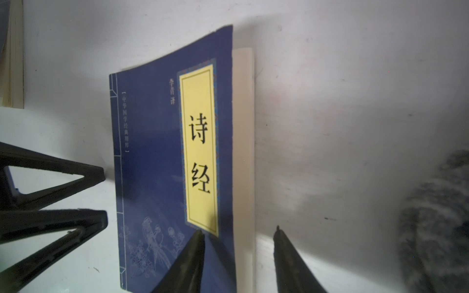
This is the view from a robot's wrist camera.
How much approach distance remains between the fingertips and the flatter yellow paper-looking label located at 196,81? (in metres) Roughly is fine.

0.03 m.

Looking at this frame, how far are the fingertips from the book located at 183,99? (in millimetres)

83 mm.

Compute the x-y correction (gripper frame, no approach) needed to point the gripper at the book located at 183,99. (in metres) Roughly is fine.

Left by 0.03 m and up by 0.07 m.

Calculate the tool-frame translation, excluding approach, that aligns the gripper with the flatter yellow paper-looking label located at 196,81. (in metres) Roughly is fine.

Left by 0.02 m and up by 0.08 m.

